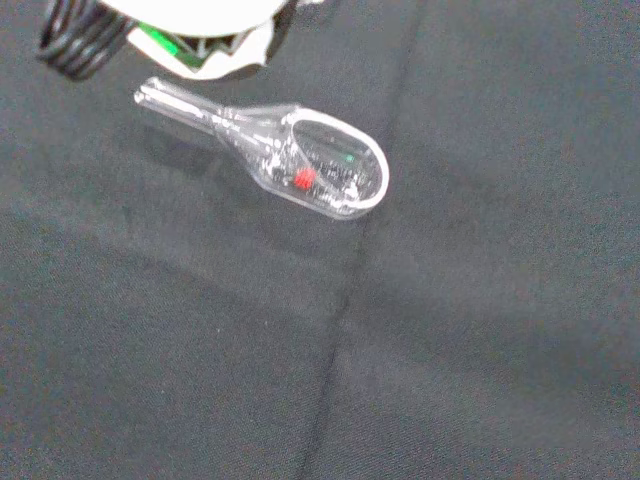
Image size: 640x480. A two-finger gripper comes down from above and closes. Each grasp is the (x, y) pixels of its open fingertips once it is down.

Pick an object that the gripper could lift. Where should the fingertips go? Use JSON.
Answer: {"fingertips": [[241, 209], [271, 98]]}

